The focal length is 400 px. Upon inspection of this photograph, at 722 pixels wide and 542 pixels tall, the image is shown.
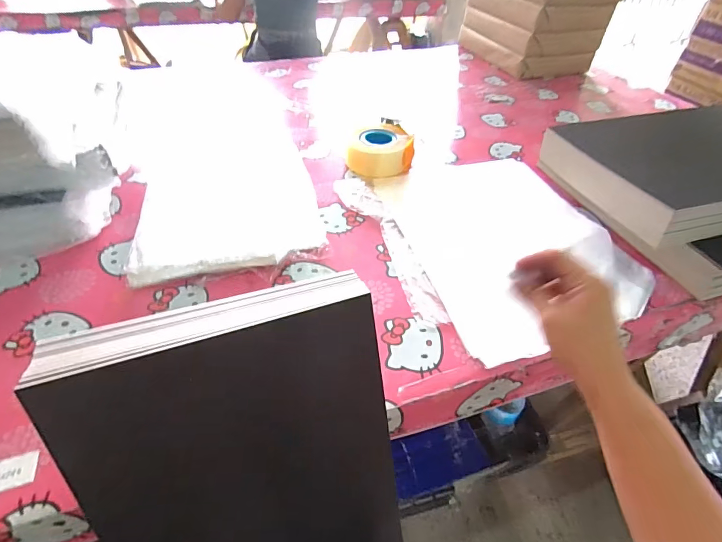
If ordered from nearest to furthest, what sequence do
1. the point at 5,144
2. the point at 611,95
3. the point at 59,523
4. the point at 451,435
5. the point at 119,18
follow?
the point at 59,523
the point at 5,144
the point at 451,435
the point at 611,95
the point at 119,18

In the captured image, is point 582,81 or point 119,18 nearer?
point 582,81

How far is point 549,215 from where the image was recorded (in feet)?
2.068

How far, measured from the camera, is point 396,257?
0.591 metres

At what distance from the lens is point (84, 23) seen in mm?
1748

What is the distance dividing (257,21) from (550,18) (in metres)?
1.143

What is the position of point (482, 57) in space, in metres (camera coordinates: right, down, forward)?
(0.388, -0.680, 1.267)

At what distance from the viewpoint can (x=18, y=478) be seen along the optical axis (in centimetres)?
36.9

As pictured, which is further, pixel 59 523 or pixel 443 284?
pixel 443 284

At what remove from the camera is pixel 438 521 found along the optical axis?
108.4cm

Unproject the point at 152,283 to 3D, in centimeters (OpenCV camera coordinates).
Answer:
(-27.8, 1.6, 53.0)

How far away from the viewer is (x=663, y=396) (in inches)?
53.06

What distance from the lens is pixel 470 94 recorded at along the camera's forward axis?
1082 millimetres

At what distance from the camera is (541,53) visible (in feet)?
3.662

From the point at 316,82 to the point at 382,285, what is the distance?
2.742ft

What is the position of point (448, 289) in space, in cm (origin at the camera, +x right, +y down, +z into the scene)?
(12.0, 2.5, 54.7)

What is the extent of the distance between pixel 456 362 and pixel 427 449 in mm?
543

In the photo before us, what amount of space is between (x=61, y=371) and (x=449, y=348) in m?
0.380

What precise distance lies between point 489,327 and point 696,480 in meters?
0.248

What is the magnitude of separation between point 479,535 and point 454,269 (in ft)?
2.903

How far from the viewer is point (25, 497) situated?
35.8cm

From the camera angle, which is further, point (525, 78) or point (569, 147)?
point (525, 78)

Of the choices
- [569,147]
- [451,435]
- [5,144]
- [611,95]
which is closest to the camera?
[5,144]
